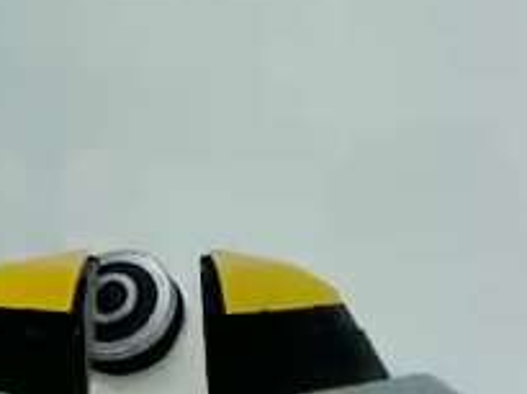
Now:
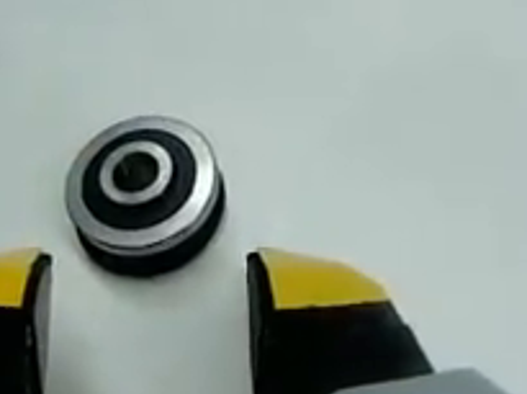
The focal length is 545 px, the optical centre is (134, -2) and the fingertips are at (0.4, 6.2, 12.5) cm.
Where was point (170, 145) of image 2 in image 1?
[136, 274]
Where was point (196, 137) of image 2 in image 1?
[156, 266]
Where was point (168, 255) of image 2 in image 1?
[140, 357]
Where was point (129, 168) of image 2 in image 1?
[105, 294]
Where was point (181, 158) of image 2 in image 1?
[145, 284]
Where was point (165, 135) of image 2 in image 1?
[132, 266]
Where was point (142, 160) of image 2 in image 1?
[115, 288]
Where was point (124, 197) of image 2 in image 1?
[102, 316]
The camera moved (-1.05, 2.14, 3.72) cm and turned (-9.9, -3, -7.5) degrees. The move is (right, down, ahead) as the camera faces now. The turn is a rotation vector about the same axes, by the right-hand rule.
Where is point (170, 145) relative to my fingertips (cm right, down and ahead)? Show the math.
In image 1: (136, 274)
Lens distortion: too large to triangulate
Estimated depth ≈ 14.0 cm
Right of the camera = (x − centre x) × depth / focal length = (170 − 134) × 14.0 / 545 = 0.9 cm
Down from the camera = (y − centre y) × depth / focal length = (145 − (-2)) × 14.0 / 545 = 3.8 cm
From the fingertips = (right, down, depth) − fingertips = (0.9, 3.8, 14.0) − (0.4, 6.2, 12.5) = (0.5, -2.4, 1.5) cm
Would closing now pinch that exact spot? no
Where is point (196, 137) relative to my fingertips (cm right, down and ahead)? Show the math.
In image 1: (156, 266)
Lens distortion: too large to triangulate
Estimated depth ≈ 14.1 cm
Right of the camera = (x − centre x) × depth / focal length = (196 − 134) × 14.1 / 545 = 1.6 cm
Down from the camera = (y − centre y) × depth / focal length = (137 − (-2)) × 14.1 / 545 = 3.6 cm
From the fingertips = (right, down, depth) − fingertips = (1.6, 3.6, 14.1) − (0.4, 6.2, 12.5) = (1.2, -2.6, 1.6) cm
Would closing now pinch that exact spot? no
